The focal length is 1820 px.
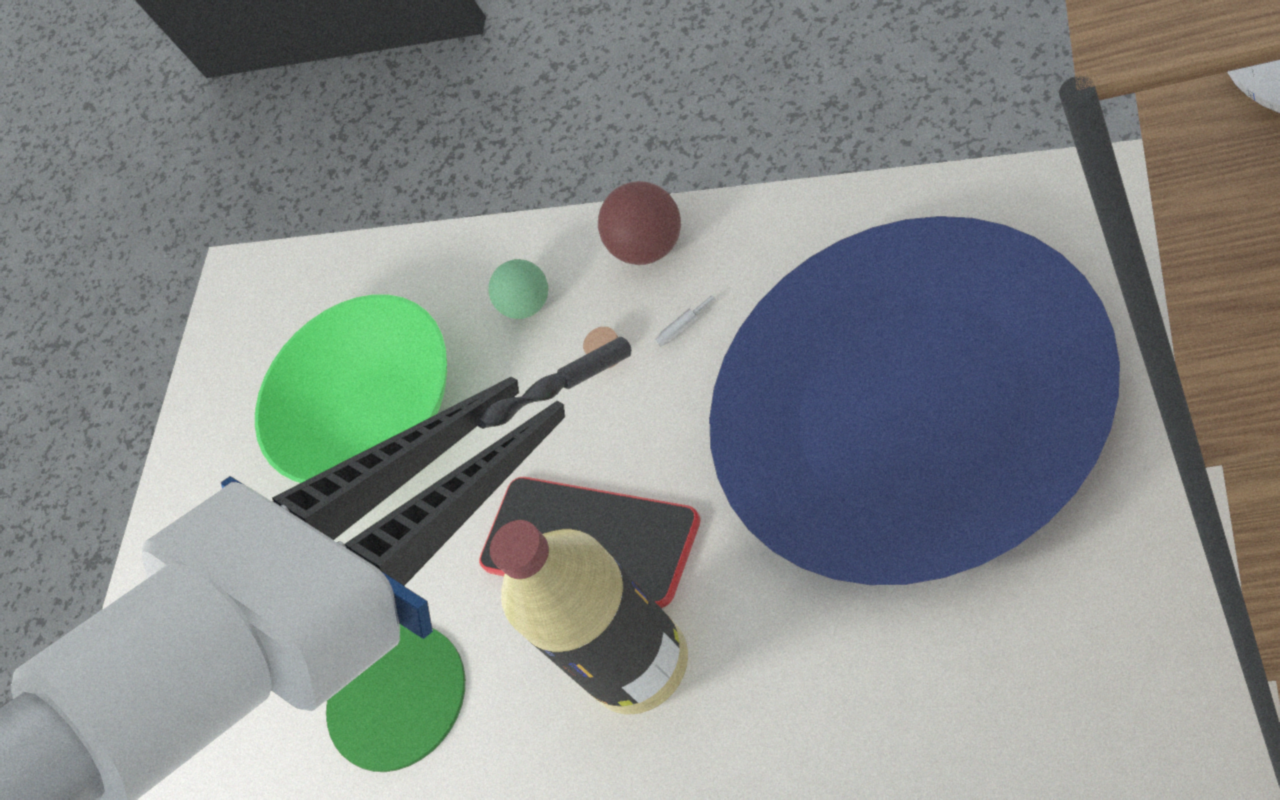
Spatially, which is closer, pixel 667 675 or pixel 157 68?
pixel 667 675

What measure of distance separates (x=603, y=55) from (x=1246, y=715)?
1.704 m

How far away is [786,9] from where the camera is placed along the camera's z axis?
242.5cm

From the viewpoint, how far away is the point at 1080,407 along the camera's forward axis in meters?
1.095

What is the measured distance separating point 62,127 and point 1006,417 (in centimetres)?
216.1

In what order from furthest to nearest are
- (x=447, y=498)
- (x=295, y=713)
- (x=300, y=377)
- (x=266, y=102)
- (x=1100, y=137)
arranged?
(x=266, y=102), (x=300, y=377), (x=295, y=713), (x=447, y=498), (x=1100, y=137)

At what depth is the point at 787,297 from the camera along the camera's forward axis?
3.975 feet

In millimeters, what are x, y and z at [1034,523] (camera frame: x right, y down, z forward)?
(230, 72, 1062)

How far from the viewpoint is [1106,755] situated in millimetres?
1002

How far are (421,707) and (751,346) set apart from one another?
0.319 m

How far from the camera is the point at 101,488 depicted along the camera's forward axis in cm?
248.1

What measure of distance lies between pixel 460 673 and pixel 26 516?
1513 millimetres

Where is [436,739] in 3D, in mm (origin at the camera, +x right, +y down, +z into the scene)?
(-130, 217, 1167)

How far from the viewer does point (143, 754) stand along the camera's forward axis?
2.135 feet

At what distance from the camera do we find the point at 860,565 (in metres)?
1.095

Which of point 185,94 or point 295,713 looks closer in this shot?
point 295,713

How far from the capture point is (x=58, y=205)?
110.65 inches
